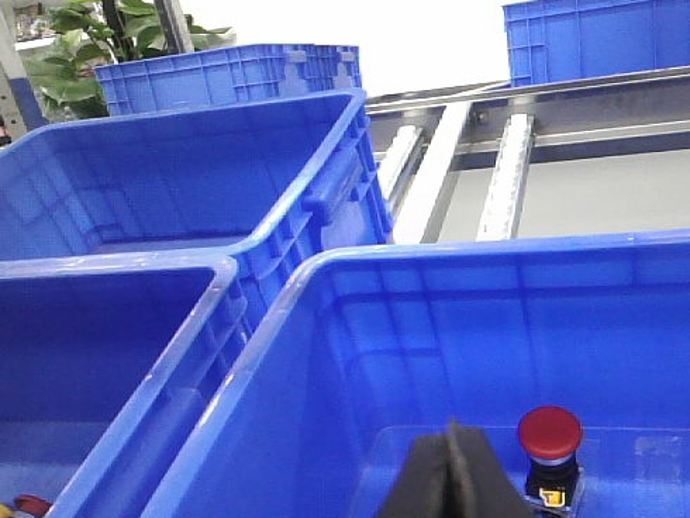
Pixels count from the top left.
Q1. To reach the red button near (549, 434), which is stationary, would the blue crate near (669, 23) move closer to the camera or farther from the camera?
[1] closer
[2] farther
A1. 1

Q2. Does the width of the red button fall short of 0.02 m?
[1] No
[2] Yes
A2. 1

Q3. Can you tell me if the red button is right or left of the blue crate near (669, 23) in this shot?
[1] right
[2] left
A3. 2

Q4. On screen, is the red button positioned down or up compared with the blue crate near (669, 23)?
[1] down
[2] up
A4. 1

